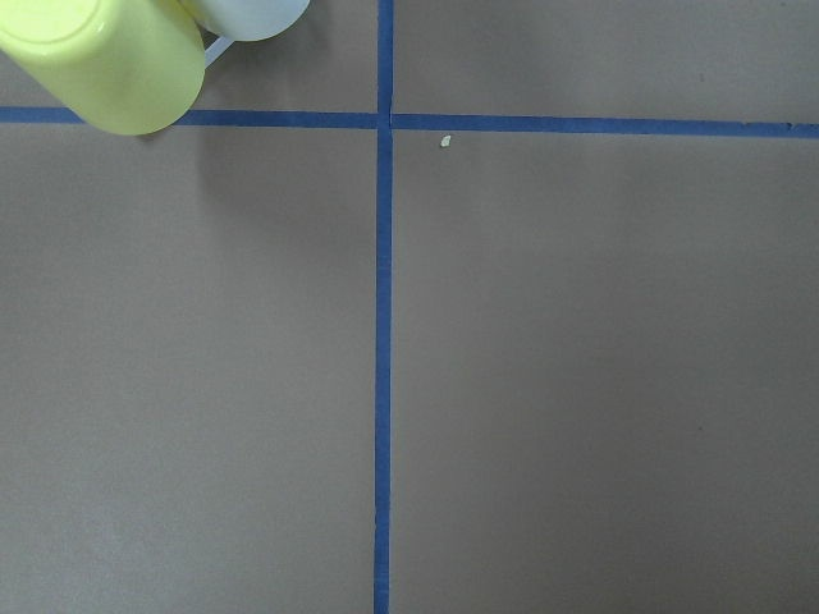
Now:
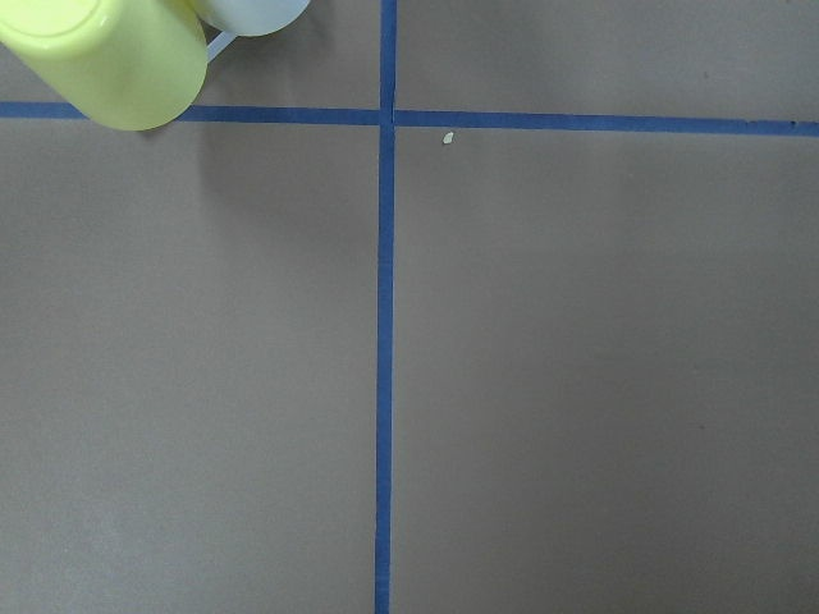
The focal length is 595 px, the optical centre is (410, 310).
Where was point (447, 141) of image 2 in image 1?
[444, 144]
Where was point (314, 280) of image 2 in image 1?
[312, 283]
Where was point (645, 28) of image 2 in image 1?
[641, 31]
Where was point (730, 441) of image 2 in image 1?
[727, 443]
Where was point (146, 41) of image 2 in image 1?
[144, 47]
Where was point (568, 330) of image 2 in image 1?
[566, 332]
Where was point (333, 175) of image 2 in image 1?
[331, 179]
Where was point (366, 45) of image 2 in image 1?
[364, 49]
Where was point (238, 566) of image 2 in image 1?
[238, 568]
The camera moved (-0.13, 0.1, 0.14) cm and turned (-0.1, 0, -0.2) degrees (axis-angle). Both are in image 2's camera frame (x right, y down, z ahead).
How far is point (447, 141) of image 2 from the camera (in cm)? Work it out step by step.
In image 1: (444, 144)
Lens distortion: small
Without the rotation = (444, 144) rotated by (0.1, 0, 0.2) degrees = (445, 143)
Disparity in x = 445 - 447 = -2 px, too small to triangulate
Estimated depth ≈ 37.8 cm
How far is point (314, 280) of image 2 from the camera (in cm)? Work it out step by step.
In image 1: (312, 283)
Lens distortion: small
Without the rotation = (312, 283) rotated by (0.1, 0, 0.2) degrees = (312, 282)
Disparity in x = 312 - 314 = -2 px, too small to triangulate
Estimated depth ≈ 38.0 cm
